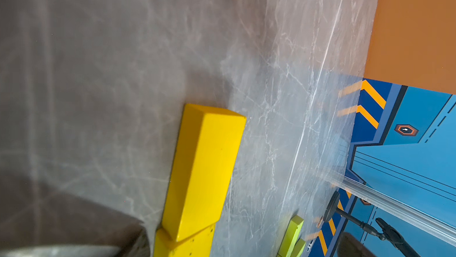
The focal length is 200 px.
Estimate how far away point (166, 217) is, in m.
0.096
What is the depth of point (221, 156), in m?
0.096
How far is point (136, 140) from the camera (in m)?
0.075
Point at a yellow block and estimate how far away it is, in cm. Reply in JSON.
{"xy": [211, 129], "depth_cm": 8.5}
